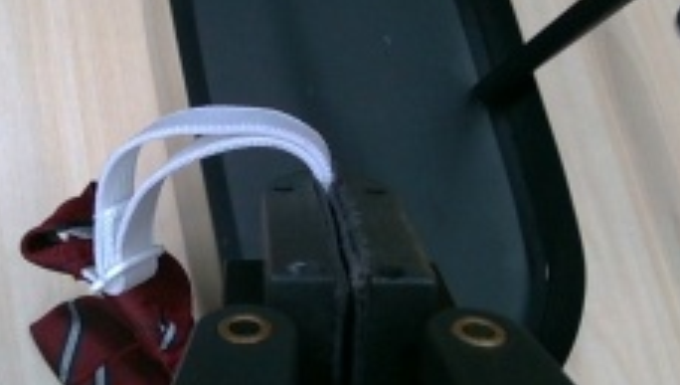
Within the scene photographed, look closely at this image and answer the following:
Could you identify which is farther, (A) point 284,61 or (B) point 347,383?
(A) point 284,61

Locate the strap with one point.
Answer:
(195, 138)

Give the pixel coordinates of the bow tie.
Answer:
[102,341]

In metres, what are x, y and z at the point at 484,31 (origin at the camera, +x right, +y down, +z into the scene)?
(0.070, -0.080, 0.329)

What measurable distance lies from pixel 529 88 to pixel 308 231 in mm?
240

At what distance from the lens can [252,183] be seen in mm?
294

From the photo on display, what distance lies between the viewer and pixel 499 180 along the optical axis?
32.2cm

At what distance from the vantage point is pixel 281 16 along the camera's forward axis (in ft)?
1.026

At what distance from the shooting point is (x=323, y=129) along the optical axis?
30.7 centimetres

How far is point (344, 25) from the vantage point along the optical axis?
319 mm

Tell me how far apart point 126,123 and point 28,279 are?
0.081m

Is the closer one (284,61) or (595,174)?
(284,61)

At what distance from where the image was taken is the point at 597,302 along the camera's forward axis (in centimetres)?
32.6

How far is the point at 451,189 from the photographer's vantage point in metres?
0.315

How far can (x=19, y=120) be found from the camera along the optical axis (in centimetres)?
27.5

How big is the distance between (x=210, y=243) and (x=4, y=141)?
0.336ft

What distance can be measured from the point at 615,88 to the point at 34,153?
28.9cm

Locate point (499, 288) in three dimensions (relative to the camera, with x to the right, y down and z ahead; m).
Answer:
(0.072, 0.044, 0.312)

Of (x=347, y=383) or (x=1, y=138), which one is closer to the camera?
(x=347, y=383)
